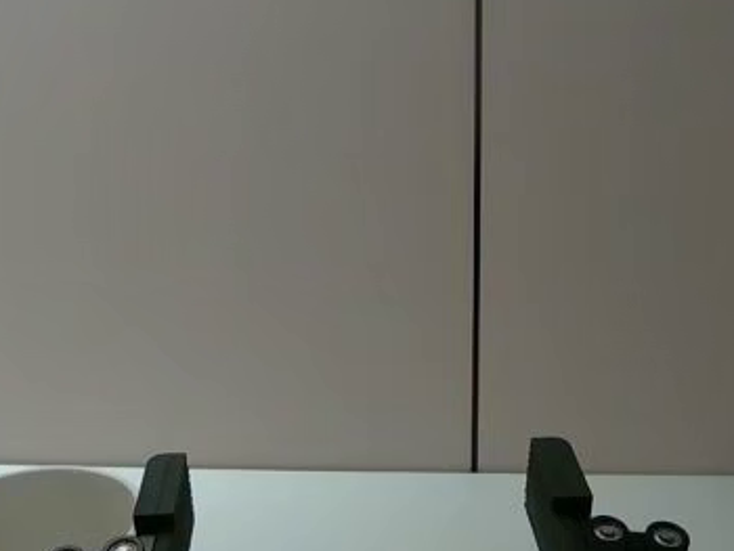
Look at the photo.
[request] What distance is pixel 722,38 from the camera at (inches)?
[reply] About 18.1 inches.
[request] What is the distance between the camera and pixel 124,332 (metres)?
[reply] About 0.539 metres.
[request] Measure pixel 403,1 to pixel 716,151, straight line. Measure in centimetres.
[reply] About 20.1 centimetres.
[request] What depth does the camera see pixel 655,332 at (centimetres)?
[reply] About 51.7 centimetres.
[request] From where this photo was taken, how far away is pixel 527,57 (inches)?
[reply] About 18.6 inches.
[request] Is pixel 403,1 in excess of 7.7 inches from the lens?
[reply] Yes.
